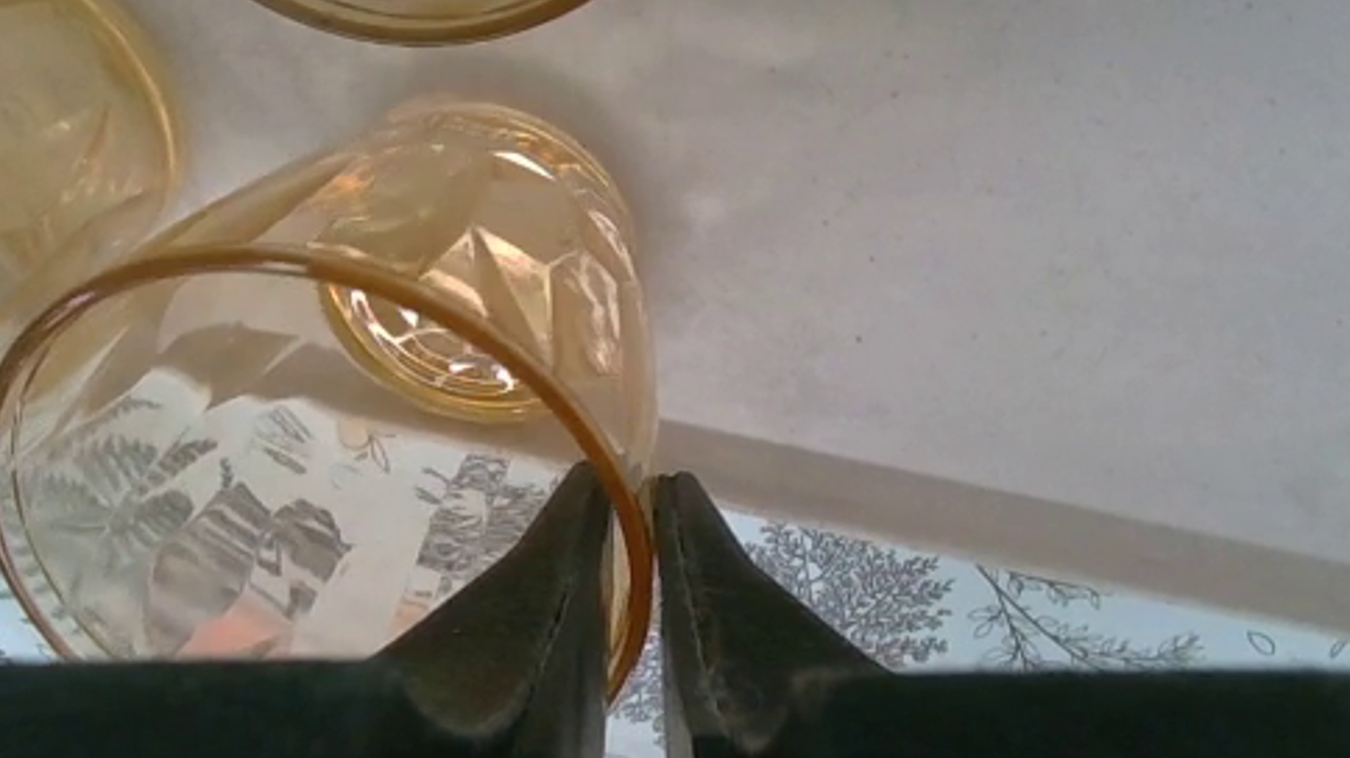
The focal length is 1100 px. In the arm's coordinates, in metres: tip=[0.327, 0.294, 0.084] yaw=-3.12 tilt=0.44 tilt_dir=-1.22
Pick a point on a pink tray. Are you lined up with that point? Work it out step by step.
Pink tray: pixel (1089, 104)
Going straight down, the gripper lands at: (693, 295)
Offset right in the image ≈ 0.066 m
Offset up in the image ≈ 0.039 m
Image right, in the arm's axes = (cos(yaw), sin(yaw)) = (cos(-3.12), sin(-3.12)) = (-1.000, -0.022)
Image up, in the arm's axes = (-sin(yaw), cos(yaw)) = (0.022, -1.000)
Move = offset right × image right + offset up × image up = 0.066 × (-1.000, -0.022) + 0.039 × (0.022, -1.000) = (-0.065, -0.040) m
New position = tip + move = (0.327, 0.294) + (-0.065, -0.040) = (0.262, 0.254) m
Distance to move = √((-0.065)² + (-0.040)²) = 0.076 m
Lined up (within 0.02 m)? 0.076 ≥ 0.02, so no
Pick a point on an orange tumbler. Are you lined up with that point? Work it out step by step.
Orange tumbler: pixel (350, 424)
Going straight down, the gripper lands at: (693, 295)
Offset right in the image ≈ -0.066 m
Offset up in the image ≈ -0.025 m
Image right, in the arm's axes = (cos(yaw), sin(yaw)) = (cos(-3.12), sin(-3.12)) = (-1.000, -0.022)
Image up, in the arm's axes = (-sin(yaw), cos(yaw)) = (0.022, -1.000)
Move = offset right × image right + offset up × image up = -0.066 × (-1.000, -0.022) + (-0.025) × (0.022, -1.000) = (0.065, 0.026) m
New position = tip + move = (0.327, 0.294) + (0.065, 0.026) = (0.392, 0.320) m
Distance to move = √(0.065² + 0.026²) = 0.070 m
Lined up (within 0.02 m)? 0.070 ≥ 0.02, so no
